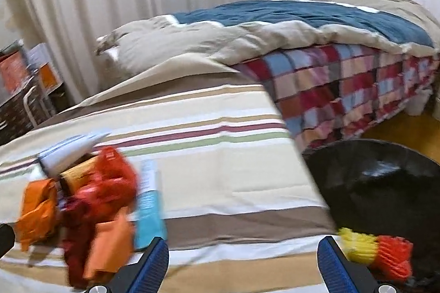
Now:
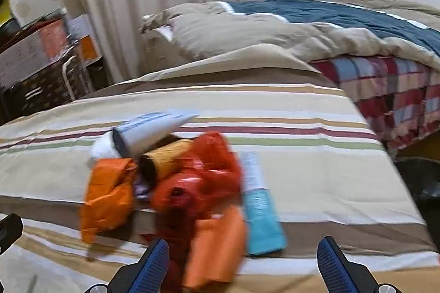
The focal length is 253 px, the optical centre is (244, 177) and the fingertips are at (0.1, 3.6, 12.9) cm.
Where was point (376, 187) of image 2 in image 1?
[272, 175]
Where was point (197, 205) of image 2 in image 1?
[93, 210]
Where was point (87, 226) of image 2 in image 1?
[23, 238]
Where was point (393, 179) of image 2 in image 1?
[293, 164]
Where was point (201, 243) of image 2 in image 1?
[99, 242]
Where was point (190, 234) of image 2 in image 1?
[89, 235]
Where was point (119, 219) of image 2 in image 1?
[45, 229]
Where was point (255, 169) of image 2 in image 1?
[150, 174]
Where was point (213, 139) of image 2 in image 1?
[107, 153]
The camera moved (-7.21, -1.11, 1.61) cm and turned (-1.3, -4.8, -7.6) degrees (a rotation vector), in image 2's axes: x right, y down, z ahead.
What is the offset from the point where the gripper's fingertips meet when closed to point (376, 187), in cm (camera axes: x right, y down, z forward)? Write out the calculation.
In image 1: (272, 175)
Lens distortion: too large to triangulate
Estimated depth ≈ 19.3 cm
Right of the camera ≈ 11.2 cm
Down from the camera ≈ 0.9 cm
From the fingertips = (right, down, depth) − fingertips = (11.2, 0.9, 19.3) − (0.1, 3.6, 12.9) = (11.1, -2.7, 6.4) cm
Would closing now pinch that exact spot? no
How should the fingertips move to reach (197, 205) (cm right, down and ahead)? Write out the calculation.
In image 1: (93, 210)
Lens distortion: too large to triangulate
Estimated depth ≈ 16.8 cm
Right of the camera = (x − centre x) × depth / focal length = (197 − 244) × 16.8 / 253 = -3.1 cm
Down from the camera = (y − centre y) × depth / focal length = (205 − 177) × 16.8 / 253 = 1.9 cm
From the fingertips = (right, down, depth) − fingertips = (-3.1, 1.9, 16.8) − (0.1, 3.6, 12.9) = (-3.2, -1.7, 3.9) cm
Would closing now pinch that exact spot? no
